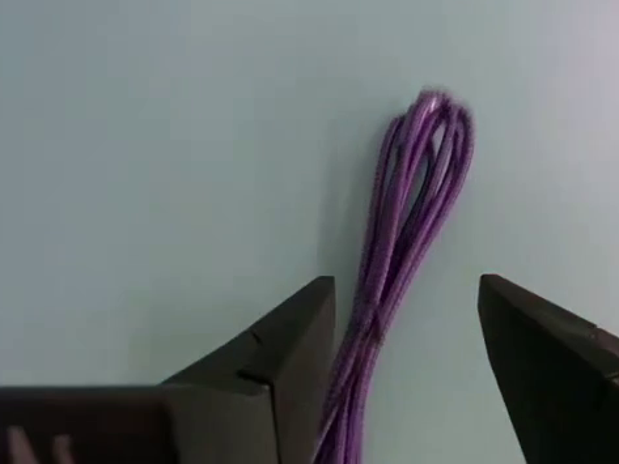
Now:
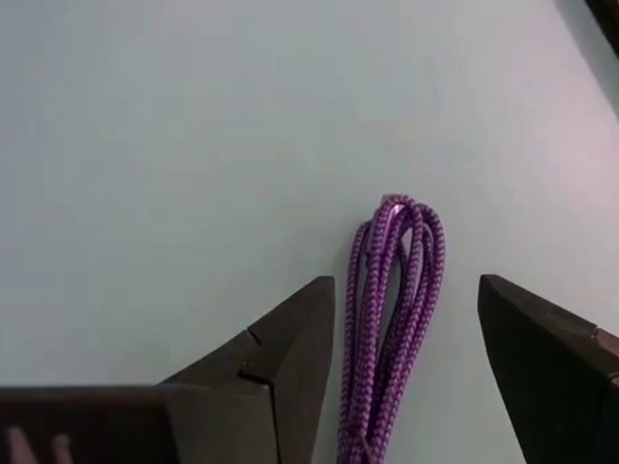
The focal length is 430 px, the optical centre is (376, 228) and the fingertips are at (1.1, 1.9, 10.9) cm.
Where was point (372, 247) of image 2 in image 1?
[404, 141]
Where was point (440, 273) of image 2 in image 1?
[465, 170]
